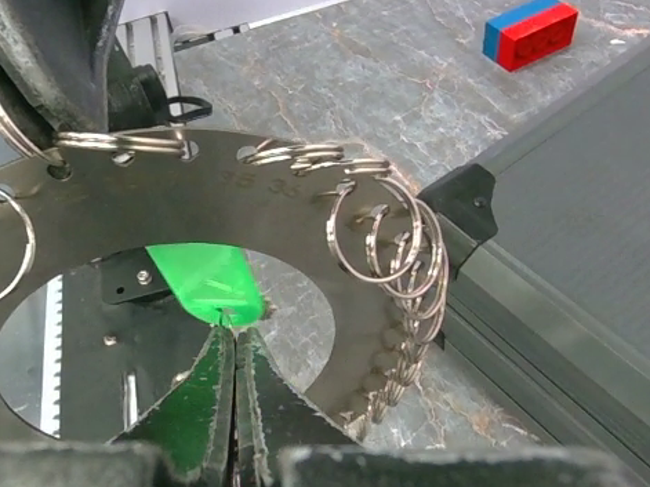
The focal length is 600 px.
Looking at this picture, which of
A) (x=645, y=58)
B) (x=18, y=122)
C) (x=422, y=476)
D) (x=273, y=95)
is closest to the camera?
(x=422, y=476)

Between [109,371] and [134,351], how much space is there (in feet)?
0.071

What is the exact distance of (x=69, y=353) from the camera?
15.73 inches

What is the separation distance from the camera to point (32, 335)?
16.28 inches

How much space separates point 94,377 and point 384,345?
296 mm

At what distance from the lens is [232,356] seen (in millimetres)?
119

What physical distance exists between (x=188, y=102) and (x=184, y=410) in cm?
51.1

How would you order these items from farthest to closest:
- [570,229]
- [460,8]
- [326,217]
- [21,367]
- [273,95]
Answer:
[460,8]
[273,95]
[21,367]
[570,229]
[326,217]

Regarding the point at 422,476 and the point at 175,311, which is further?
the point at 175,311

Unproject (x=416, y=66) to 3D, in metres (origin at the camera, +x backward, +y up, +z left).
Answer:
(-0.569, 0.161, -0.080)

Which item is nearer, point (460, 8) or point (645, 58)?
point (645, 58)

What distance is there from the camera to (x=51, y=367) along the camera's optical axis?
1.293 ft

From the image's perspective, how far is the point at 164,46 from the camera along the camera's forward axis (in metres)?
0.639

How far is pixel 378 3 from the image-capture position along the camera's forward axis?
645 mm

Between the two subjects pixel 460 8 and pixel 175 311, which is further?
pixel 460 8

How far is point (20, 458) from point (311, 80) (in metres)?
0.568

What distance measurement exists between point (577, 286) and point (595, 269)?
0.013 m

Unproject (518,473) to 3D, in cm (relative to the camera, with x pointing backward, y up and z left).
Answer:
(-3.4, -1.3, -1.1)

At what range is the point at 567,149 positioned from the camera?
0.332 metres

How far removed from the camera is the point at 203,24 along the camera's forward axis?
0.718 meters

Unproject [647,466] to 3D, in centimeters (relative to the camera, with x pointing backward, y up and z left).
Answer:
(-26.7, -9.5, -13.5)

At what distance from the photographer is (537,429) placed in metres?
0.334

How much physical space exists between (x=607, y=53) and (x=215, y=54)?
0.362 metres
